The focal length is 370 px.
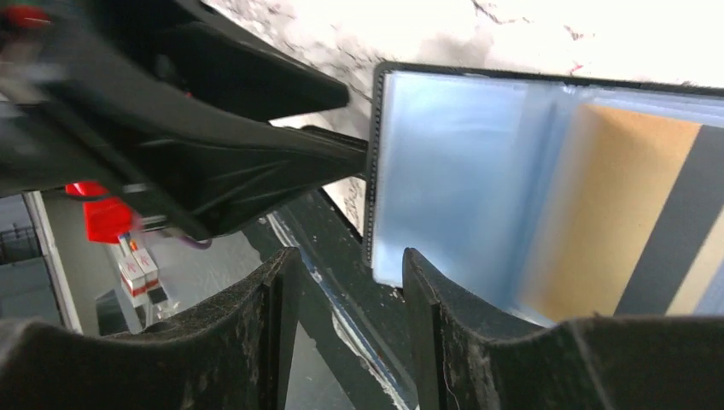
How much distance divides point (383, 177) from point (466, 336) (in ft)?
0.37

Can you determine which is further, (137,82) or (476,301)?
(137,82)

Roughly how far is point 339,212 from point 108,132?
0.16m

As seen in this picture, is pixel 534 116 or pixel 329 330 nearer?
pixel 534 116

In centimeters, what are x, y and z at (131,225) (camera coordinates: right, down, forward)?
(-48.4, 3.9, 76.1)

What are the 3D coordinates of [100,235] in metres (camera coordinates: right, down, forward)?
(-0.516, 0.055, 0.717)

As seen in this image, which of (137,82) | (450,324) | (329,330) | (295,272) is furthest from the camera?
(329,330)

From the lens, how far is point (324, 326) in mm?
301

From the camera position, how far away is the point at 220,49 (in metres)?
0.16

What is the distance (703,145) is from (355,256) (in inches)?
7.48

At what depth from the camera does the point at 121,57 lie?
0.11 metres

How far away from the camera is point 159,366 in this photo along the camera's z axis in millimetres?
48

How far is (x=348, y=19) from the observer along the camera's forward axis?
8.31 inches

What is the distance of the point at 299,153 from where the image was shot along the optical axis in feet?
0.50

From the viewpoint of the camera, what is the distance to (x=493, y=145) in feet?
0.48

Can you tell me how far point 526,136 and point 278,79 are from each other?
11.6 cm

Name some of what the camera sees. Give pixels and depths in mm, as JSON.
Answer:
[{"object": "tan-gold card", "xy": [623, 222], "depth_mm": 131}]

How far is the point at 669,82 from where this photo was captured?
118 mm
